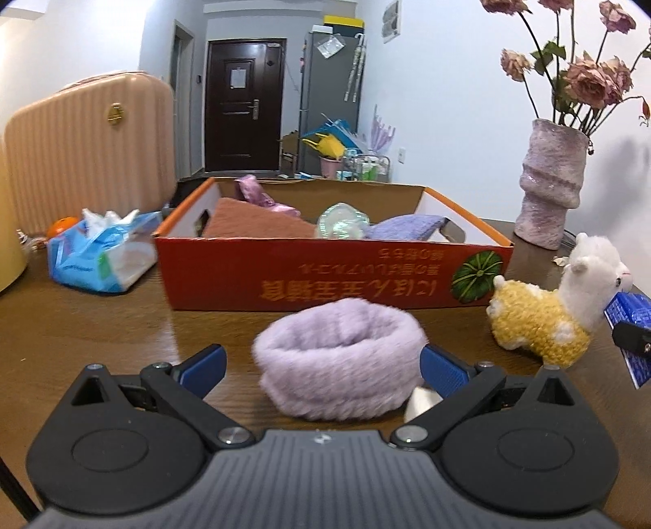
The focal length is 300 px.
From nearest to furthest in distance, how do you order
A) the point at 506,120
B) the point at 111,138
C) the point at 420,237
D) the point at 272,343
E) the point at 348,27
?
the point at 272,343, the point at 420,237, the point at 111,138, the point at 506,120, the point at 348,27

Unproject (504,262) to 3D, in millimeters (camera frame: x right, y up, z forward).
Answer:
(177, 9, 262)

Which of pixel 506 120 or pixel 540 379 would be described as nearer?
pixel 540 379

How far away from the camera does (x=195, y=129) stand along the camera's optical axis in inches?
146.45

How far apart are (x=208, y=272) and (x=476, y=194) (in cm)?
108.5

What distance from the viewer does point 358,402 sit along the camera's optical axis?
6.17 inches

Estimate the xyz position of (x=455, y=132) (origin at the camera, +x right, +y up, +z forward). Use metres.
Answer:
(0.566, 0.602, 1.135)

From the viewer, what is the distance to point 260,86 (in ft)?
12.56

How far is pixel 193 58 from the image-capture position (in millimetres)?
2983

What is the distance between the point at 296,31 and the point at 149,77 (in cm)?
448.2

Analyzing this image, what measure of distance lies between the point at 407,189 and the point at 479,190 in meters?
0.75

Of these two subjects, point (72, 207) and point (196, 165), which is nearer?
point (72, 207)

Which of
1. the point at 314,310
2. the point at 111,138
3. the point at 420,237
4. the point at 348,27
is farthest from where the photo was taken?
the point at 348,27

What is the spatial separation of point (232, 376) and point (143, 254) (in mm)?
189

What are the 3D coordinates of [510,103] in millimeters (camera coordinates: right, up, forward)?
(622, 564, 763)

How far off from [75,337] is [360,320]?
0.792ft

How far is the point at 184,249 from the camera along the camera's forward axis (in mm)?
218

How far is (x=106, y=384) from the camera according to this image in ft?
0.23

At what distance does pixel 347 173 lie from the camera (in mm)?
2108

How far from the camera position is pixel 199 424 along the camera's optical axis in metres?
0.06

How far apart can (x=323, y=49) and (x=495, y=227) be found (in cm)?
268.1

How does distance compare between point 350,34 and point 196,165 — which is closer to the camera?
point 350,34

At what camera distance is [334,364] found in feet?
0.49
